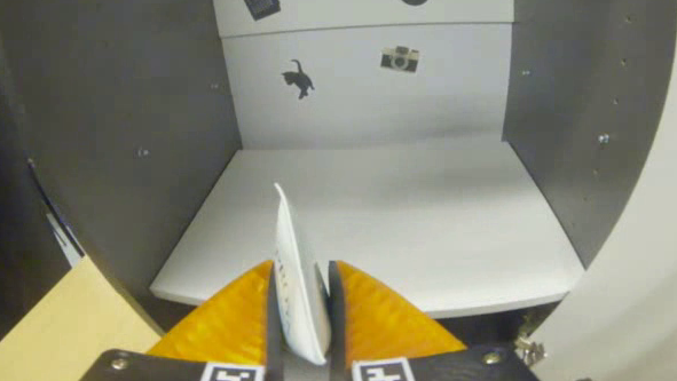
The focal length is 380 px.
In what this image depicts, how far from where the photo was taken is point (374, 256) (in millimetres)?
307

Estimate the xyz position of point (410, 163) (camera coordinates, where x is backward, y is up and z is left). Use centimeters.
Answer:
(-42.2, 3.4, -8.2)

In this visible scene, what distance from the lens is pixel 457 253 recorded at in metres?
0.30

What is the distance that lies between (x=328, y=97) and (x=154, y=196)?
25.2 centimetres

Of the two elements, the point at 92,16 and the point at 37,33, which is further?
the point at 92,16

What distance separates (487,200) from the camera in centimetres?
35.1

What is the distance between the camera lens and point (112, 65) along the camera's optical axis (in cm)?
22.0

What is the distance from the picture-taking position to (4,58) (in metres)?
0.12

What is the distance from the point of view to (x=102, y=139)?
0.22 metres

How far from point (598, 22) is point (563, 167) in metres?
0.15

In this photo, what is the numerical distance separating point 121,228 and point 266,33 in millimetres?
299

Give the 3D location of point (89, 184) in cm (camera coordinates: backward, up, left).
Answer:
(-21.0, -0.4, 16.2)

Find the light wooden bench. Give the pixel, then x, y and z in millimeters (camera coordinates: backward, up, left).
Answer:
(70,344), at (-506, -365, 468)

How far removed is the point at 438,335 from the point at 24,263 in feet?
3.78

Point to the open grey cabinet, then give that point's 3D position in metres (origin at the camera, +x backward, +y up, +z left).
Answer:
(103, 36), at (-0.203, 0.117, 0.165)

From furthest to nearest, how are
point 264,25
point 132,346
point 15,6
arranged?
point 132,346, point 264,25, point 15,6

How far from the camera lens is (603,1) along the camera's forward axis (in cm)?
17.9

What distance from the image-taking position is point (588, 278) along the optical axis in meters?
0.23

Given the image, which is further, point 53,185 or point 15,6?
point 53,185
